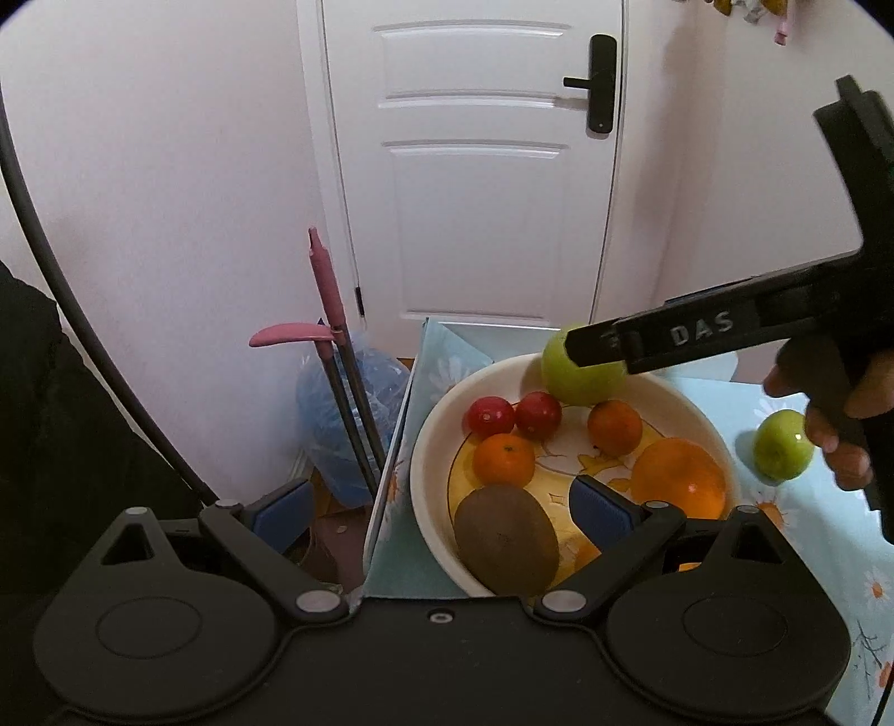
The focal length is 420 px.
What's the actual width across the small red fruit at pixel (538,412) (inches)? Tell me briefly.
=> The width across the small red fruit at pixel (538,412) works out to 1.2 inches.
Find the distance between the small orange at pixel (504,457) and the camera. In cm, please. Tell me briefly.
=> The range from the camera to the small orange at pixel (504,457) is 23.0 centimetres.
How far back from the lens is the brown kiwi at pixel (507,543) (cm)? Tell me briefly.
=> The camera sees the brown kiwi at pixel (507,543) at a depth of 18.7 centimetres.
